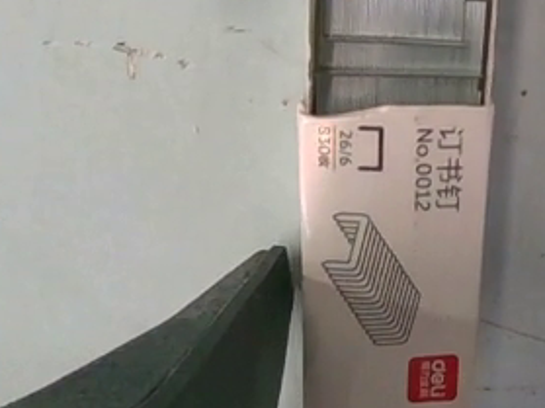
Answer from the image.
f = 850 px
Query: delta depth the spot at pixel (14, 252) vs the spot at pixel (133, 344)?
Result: 0.057m
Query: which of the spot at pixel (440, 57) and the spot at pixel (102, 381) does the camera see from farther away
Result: the spot at pixel (440, 57)
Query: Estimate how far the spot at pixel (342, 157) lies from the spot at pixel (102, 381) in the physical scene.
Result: 0.053m
